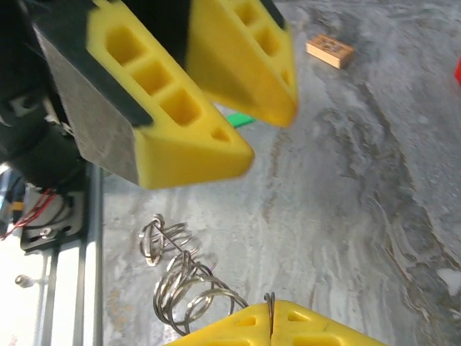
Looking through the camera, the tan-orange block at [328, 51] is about 0.420 m away.
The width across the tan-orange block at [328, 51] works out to 0.035 m.
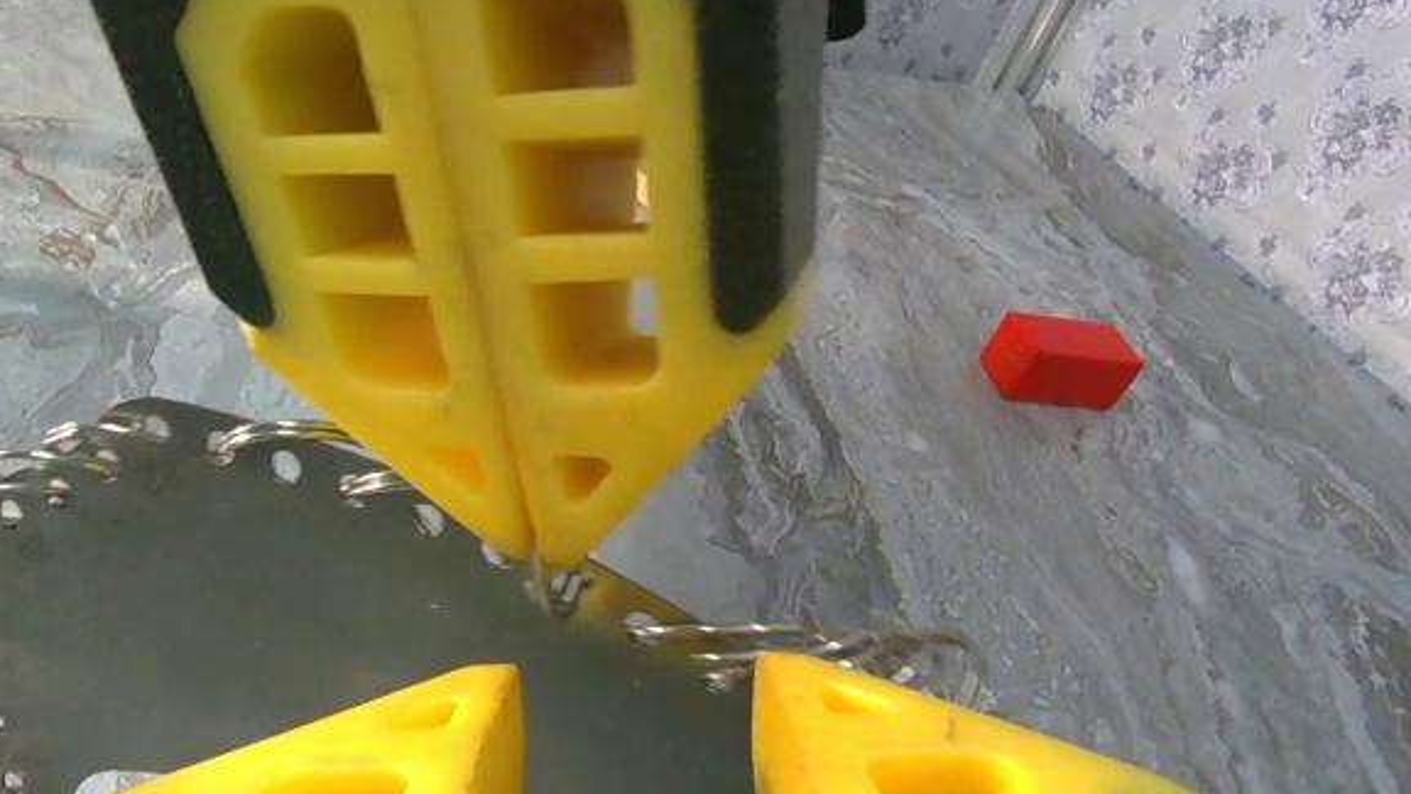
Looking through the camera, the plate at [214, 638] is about 0.138 m away.
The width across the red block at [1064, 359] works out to 0.040 m.
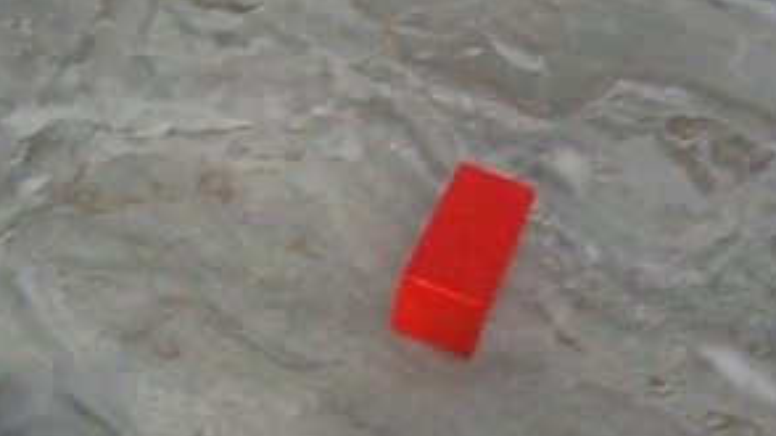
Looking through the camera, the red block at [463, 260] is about 0.339 m away.
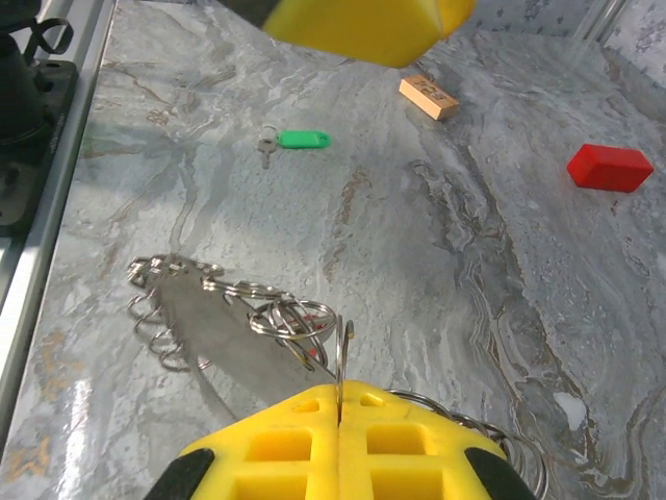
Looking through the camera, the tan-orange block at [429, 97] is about 0.414 m away.
